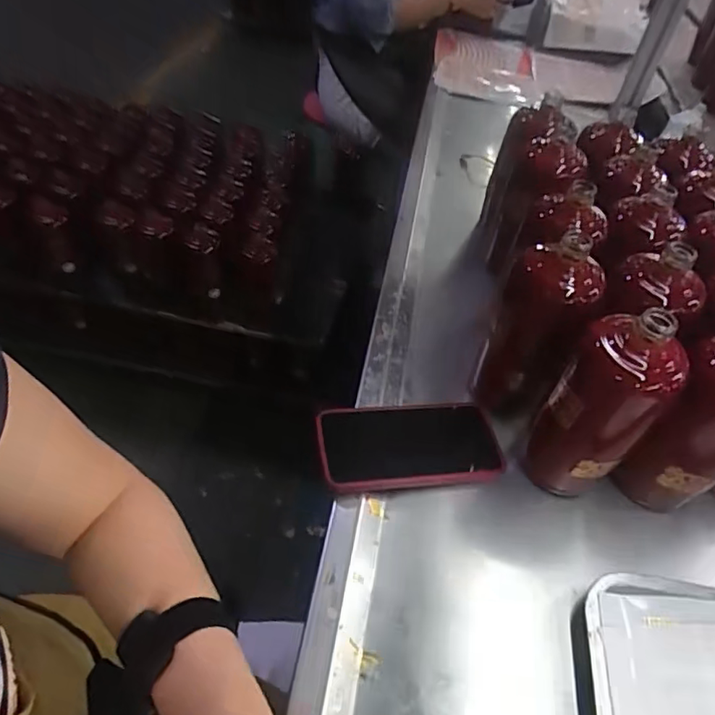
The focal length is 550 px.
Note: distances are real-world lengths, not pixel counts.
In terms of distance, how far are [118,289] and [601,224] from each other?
97.0 centimetres

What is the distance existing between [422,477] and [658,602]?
0.667 feet

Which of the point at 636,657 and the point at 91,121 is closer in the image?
the point at 636,657

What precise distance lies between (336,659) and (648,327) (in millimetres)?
325

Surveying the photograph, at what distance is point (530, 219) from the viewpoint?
564 mm

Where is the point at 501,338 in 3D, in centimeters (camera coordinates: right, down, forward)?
(14.0, -1.9, 53.5)

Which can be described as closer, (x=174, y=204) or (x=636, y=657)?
(x=636, y=657)

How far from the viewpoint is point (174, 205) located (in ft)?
3.78

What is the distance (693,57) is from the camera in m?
1.35

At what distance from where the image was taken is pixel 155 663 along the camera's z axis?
0.999 feet

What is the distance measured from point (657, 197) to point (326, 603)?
0.50 metres

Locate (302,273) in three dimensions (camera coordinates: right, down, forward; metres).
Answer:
(-0.123, -0.189, 1.241)

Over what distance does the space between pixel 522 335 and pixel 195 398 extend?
934mm

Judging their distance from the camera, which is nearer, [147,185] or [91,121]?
[147,185]

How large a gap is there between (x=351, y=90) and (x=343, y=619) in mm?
1357

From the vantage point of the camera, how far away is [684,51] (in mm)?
1562

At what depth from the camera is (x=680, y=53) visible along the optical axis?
61.96 inches

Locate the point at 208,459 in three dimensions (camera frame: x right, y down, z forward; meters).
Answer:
(-0.343, 0.236, 1.267)

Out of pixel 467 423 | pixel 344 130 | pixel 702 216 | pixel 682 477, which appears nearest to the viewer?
pixel 682 477

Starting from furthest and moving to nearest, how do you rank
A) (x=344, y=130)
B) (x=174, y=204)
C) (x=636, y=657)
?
(x=344, y=130)
(x=174, y=204)
(x=636, y=657)

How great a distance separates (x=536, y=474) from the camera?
507 mm

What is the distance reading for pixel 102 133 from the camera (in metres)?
1.33

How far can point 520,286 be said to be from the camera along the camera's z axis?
1.605ft
